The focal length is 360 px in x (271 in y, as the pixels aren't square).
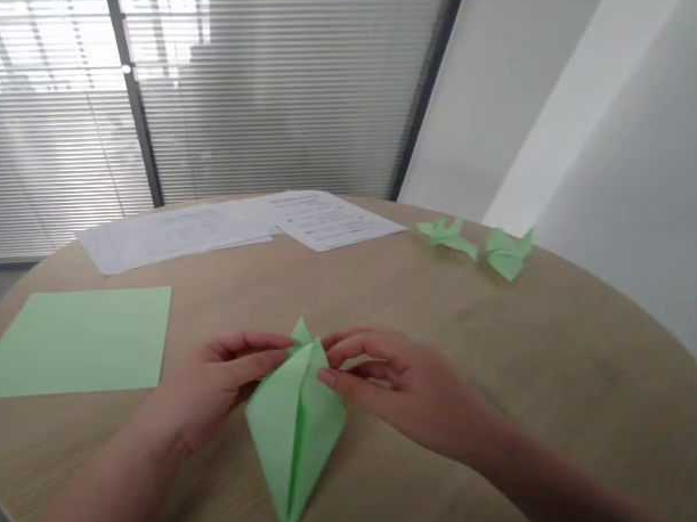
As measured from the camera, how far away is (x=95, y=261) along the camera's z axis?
50.8 centimetres

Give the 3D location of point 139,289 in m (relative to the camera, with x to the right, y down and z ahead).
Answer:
(-0.293, 0.056, 0.465)

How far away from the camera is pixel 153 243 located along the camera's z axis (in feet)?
1.889

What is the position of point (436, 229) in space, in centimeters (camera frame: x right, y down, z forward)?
(13.6, -7.0, 67.1)

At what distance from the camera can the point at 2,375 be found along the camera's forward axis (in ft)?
0.987

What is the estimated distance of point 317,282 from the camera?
0.538 meters

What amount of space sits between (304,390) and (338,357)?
41 mm

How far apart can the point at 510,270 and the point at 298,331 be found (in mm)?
402

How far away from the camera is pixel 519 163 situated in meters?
1.231

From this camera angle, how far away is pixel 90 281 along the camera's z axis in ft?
1.517

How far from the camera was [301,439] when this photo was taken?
0.279 metres

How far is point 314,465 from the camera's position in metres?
0.281

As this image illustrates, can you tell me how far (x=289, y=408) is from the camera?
0.276m

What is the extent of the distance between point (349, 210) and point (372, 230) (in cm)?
11.2

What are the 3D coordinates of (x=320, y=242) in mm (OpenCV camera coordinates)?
(-50, -43, 656)

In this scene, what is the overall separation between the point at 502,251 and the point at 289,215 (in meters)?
0.371
